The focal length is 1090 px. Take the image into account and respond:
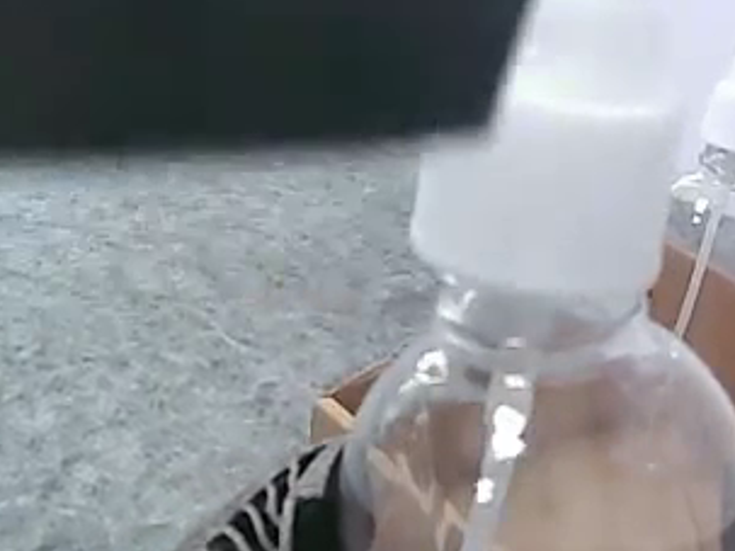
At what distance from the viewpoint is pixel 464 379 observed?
0.11m

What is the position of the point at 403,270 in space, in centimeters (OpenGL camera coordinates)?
(1.4, 0.2, -42.8)

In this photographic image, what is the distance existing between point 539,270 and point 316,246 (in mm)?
337

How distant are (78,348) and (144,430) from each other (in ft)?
0.15

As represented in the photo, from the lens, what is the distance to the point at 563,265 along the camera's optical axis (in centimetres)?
9.9

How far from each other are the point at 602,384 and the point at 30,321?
30.1cm

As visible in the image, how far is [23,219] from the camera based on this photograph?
0.43 metres

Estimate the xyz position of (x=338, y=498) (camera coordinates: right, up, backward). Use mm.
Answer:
(-3, -25, -123)

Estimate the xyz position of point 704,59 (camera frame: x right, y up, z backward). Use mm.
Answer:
(158, 102, -497)

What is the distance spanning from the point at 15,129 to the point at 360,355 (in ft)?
1.06

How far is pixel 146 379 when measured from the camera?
360 mm

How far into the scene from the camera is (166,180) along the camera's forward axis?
1.526 feet

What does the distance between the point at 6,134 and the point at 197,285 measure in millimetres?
349

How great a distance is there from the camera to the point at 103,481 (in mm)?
322

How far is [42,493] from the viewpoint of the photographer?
31.6 cm

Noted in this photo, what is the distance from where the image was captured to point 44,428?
0.34 metres

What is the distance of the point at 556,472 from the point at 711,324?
0.24 meters

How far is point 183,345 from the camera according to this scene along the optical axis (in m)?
0.38
